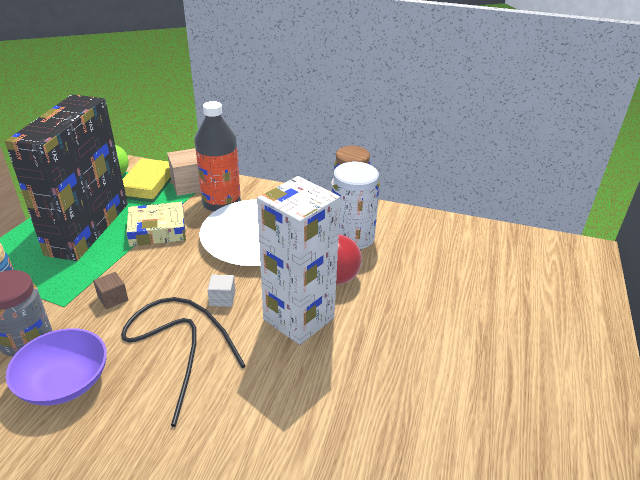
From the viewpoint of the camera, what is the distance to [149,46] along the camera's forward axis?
3.693m

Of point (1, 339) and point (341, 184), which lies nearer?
point (1, 339)

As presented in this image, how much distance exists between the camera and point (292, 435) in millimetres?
655

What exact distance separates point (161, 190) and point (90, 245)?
183 mm

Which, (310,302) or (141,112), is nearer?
(310,302)

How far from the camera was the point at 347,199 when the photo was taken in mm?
870

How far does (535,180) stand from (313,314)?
2.494 feet

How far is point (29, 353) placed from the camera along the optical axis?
71.3 centimetres

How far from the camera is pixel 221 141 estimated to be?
937 millimetres

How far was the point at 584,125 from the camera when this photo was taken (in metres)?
1.188

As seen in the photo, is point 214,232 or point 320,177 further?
point 320,177

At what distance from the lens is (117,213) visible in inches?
38.99

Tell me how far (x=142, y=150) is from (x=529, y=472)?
2.307m

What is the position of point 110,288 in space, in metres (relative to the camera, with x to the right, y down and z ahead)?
(-0.291, 0.067, 0.798)

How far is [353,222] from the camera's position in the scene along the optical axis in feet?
2.927

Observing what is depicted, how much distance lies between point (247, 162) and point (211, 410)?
0.905m

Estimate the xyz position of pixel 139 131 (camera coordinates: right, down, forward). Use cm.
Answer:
(-85.9, -51.6, 273.3)
